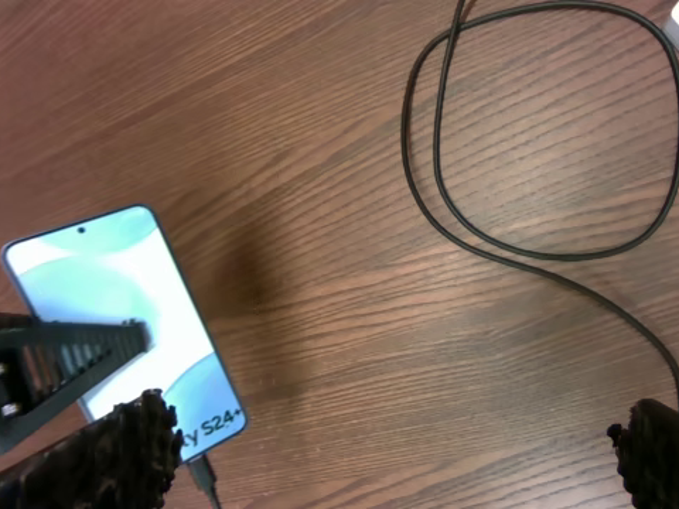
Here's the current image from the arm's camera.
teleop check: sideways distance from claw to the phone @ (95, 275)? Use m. 0.173 m to the left
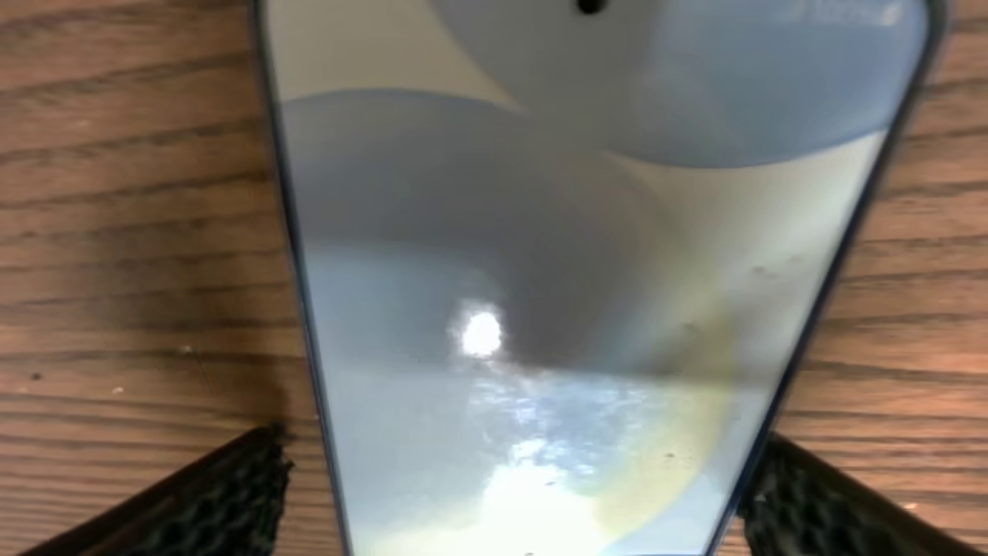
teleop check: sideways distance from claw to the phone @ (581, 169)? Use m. 0.013 m to the right
